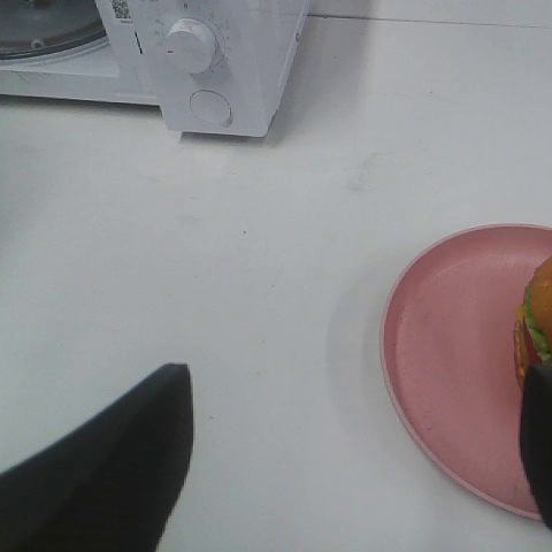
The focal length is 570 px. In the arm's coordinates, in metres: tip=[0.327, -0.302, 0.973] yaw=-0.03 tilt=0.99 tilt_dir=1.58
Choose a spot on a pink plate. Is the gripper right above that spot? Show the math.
Pink plate: pixel (451, 358)
Going straight down, the gripper lands: below the picture
Error right in the picture ~ 0.055 m
Error up in the picture ~ 0.124 m
Picture right, in the arm's axes = (cos(yaw), sin(yaw)) = (cos(-0.03), sin(-0.03)) = (1.000, -0.030)
Picture up, in the arm's axes = (-sin(yaw), cos(yaw)) = (0.030, 1.000)
Move = error right * picture right + error up * picture up = 0.055 * (1.000, -0.030) + 0.124 * (0.030, 1.000) = (0.059, 0.122) m
Target = tip + move = (0.327, -0.302) + (0.059, 0.122) = (0.386, -0.180) m
Distance to move = sqrt(0.059**2 + 0.122**2) = 0.136 m
Lined up (within 0.02 m)? 0.136 >= 0.02, so no
